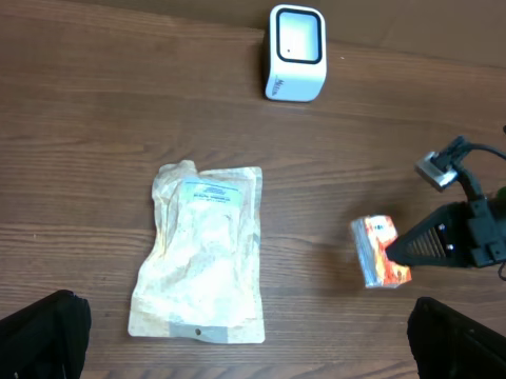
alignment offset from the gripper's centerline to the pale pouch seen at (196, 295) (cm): 5.7 to the left, 21.2 down
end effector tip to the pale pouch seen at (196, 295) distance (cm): 32.0
